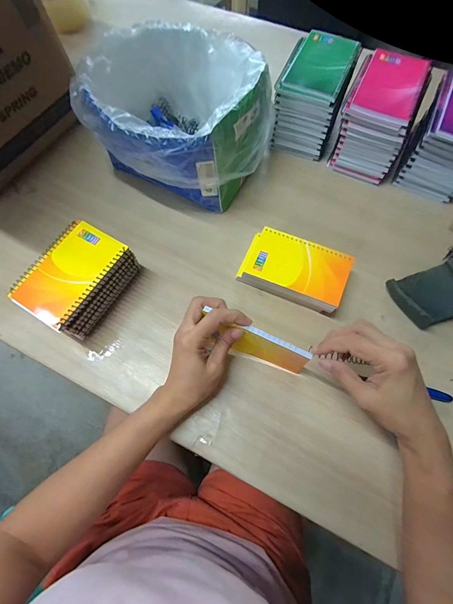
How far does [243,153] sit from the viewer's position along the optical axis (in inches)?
17.37

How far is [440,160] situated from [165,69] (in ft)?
1.498

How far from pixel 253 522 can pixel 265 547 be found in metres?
0.034

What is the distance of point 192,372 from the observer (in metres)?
0.330

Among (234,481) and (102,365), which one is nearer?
(102,365)

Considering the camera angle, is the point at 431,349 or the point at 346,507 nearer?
the point at 346,507

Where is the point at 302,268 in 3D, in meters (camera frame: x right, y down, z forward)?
(0.102, -0.045, 0.411)

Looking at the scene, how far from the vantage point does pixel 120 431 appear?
1.122ft

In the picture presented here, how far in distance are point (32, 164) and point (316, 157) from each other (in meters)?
0.502

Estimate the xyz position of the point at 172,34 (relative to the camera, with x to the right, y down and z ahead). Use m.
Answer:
(-0.082, -0.403, 0.466)

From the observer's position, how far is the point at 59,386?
1290 mm

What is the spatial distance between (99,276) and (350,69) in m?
0.474

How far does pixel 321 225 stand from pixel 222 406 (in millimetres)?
319

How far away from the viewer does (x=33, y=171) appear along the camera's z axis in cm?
54.8

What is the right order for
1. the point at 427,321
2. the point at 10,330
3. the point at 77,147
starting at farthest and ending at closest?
1. the point at 77,147
2. the point at 10,330
3. the point at 427,321

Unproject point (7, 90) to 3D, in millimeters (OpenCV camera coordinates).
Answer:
(-328, -318, 464)

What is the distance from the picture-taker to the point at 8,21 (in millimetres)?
424

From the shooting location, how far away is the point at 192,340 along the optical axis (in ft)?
1.070

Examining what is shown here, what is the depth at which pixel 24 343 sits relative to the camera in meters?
0.430

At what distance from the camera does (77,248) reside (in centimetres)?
39.7

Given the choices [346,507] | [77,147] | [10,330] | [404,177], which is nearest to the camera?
[346,507]

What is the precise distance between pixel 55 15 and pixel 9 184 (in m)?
0.449

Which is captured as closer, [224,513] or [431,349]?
[431,349]
